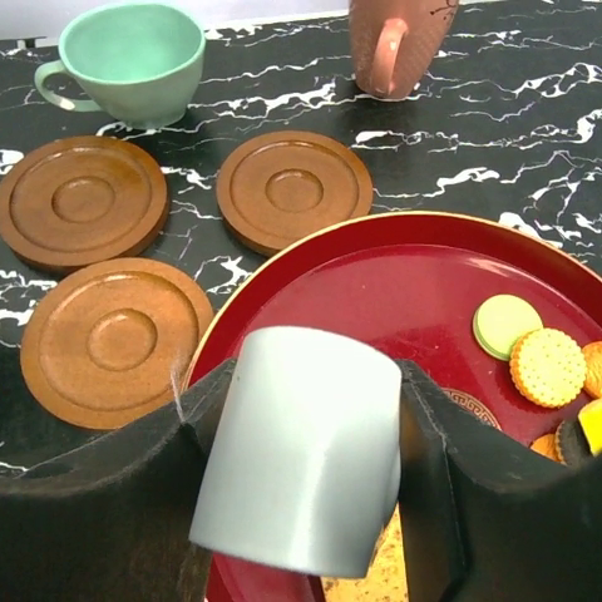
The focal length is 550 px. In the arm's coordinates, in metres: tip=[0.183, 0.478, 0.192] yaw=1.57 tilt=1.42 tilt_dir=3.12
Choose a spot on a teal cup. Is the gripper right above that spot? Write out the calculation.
Teal cup: at (131, 44)
Where the gripper would land: (297, 501)
Gap right in the picture ≈ -0.133 m
Gap up in the picture ≈ 0.311 m
Picture right, in the arm's axes = (cos(yaw), sin(yaw)) = (cos(1.57), sin(1.57)) = (0.001, 1.000)
Picture up, in the arm's axes = (-sin(yaw), cos(yaw)) = (-1.000, 0.001)
Move = gap right * picture right + gap up * picture up = -0.133 * (0.001, 1.000) + 0.311 * (-1.000, 0.001) = (-0.311, -0.133) m
Target = tip + move = (0.183, 0.478) + (-0.311, -0.133) = (-0.128, 0.345) m
Distance to move = sqrt((-0.311)^2 + (-0.133)^2) = 0.338 m
Lined up (within 0.02 m)? 0.338 >= 0.02, so no
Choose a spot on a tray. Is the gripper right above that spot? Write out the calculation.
Tray: at (385, 281)
Where the gripper would land: (297, 501)
Gap right in the picture ≈ 0.054 m
Gap up in the picture ≈ 0.139 m
Picture right, in the arm's axes = (cos(yaw), sin(yaw)) = (cos(1.57), sin(1.57)) = (0.001, 1.000)
Picture up, in the arm's axes = (-sin(yaw), cos(yaw)) = (-1.000, 0.001)
Move = gap right * picture right + gap up * picture up = 0.054 * (0.001, 1.000) + 0.139 * (-1.000, 0.001) = (-0.139, 0.054) m
Target = tip + move = (0.183, 0.478) + (-0.139, 0.054) = (0.044, 0.532) m
Distance to move = sqrt((-0.139)^2 + 0.054^2) = 0.149 m
Lined up (within 0.02 m)? 0.149 >= 0.02, so no
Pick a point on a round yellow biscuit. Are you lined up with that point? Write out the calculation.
Round yellow biscuit: at (504, 319)
Where the gripper would land: (297, 501)
Gap right in the picture ≈ 0.129 m
Gap up in the picture ≈ 0.110 m
Picture right, in the arm's axes = (cos(yaw), sin(yaw)) = (cos(1.57), sin(1.57)) = (0.001, 1.000)
Picture up, in the arm's axes = (-sin(yaw), cos(yaw)) = (-1.000, 0.001)
Move = gap right * picture right + gap up * picture up = 0.129 * (0.001, 1.000) + 0.110 * (-1.000, 0.001) = (-0.110, 0.129) m
Target = tip + move = (0.183, 0.478) + (-0.110, 0.129) = (0.073, 0.607) m
Distance to move = sqrt((-0.110)^2 + 0.129^2) = 0.170 m
Lined up (within 0.02 m)? 0.170 >= 0.02, so no
